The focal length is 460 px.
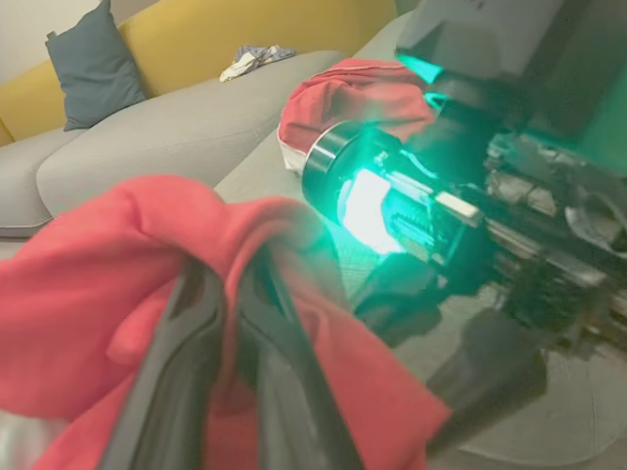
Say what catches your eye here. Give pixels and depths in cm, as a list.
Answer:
- red-and-white garment [353, 99]: 54.9 cm

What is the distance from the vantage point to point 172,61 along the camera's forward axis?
165.6 cm

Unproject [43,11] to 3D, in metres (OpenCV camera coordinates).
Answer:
(-1.436, -1.194, 2.168)

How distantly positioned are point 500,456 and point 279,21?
50.83 inches

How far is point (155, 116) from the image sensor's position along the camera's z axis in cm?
135.1

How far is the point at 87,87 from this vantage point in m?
1.727

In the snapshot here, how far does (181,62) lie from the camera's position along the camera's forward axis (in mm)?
1637

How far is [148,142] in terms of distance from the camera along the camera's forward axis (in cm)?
118.9

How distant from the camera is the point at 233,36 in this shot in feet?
4.887

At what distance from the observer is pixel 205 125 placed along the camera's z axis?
108.6cm

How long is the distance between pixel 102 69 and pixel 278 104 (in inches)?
41.75

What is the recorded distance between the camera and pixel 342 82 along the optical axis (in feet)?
1.849

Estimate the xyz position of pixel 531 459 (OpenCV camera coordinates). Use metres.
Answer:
(0.213, 0.221, 0.504)
